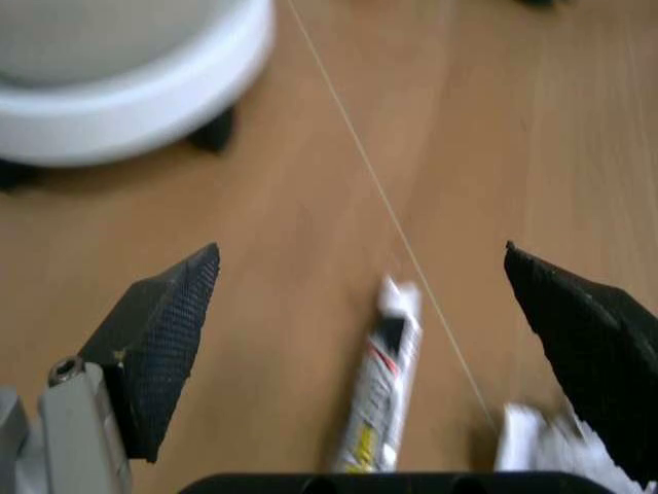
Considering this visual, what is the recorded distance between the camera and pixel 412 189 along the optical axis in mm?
401

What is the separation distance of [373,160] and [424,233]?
9.8 cm

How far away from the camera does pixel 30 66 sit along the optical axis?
270 millimetres

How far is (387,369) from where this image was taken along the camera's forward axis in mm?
262

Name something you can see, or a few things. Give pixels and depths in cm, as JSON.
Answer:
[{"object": "small printed carton", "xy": [381, 386], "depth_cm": 25.6}]

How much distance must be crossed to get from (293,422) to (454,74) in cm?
45.1

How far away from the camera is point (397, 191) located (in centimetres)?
39.8

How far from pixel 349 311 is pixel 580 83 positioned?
1.614ft

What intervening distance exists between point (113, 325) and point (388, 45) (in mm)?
549

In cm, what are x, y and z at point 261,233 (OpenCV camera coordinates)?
(-7.0, -1.4, 36.1)

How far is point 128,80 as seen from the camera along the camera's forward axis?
0.982 ft

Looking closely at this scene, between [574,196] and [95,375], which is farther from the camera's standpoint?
[574,196]

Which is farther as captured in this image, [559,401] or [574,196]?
[574,196]

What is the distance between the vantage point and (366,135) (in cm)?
44.0

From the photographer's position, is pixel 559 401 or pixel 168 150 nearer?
pixel 559 401

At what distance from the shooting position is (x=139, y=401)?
2.83 inches

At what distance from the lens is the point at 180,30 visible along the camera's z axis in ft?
1.006

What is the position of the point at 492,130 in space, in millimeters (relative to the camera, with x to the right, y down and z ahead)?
(230, -125, 459)
